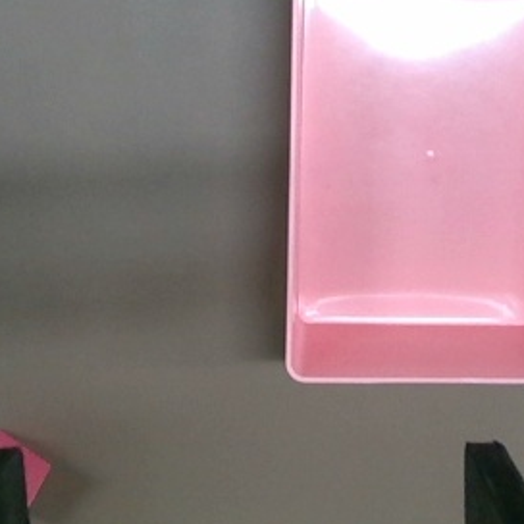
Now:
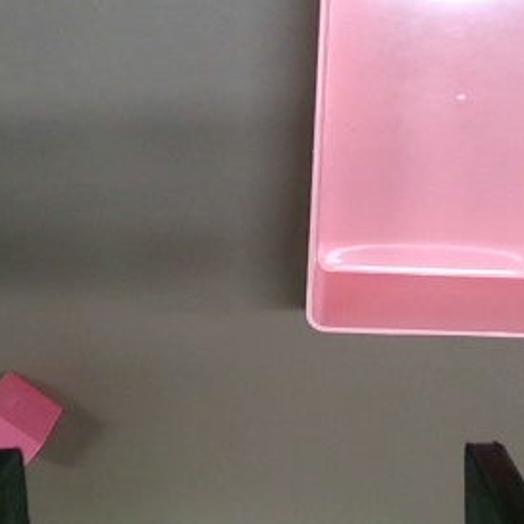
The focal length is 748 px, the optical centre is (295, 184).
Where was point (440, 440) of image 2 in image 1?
[421, 489]
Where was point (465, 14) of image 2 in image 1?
[430, 75]
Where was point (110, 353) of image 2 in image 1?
[98, 409]
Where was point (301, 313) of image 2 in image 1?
[281, 364]
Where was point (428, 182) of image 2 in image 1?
[401, 234]
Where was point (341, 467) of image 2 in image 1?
[327, 516]
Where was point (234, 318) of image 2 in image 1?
[218, 371]
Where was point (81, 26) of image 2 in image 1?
[68, 93]
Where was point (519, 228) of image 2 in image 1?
[490, 276]
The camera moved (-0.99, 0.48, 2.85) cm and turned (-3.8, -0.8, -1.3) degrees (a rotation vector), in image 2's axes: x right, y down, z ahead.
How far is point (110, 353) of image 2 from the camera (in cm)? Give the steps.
In image 1: (98, 409)
Lens distortion: small
With the camera's turn undone = (98, 409) rotated by (3.8, 0.8, 1.3) degrees = (108, 351)
Disparity in x = 108 - 110 = -2 px, too small to triangulate
Depth by eye ≈ 65.7 cm
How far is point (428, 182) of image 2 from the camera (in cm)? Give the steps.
In image 1: (401, 234)
Lens distortion: small
With the camera's turn undone = (401, 234) rotated by (3.8, 0.8, 1.3) degrees = (411, 187)
Disparity in x = 411 - 428 = -17 px
Pixels from centre = 411 - 295 = 116 px
Depth = (focal length * move right - pixels from centre * move ahead) / disparity = (748 * (-0.99) - 116 * 2.85) / (-17) = (-740.52 - 330.6) / (-17) = -1071.12 / (-17) = 63.0 cm
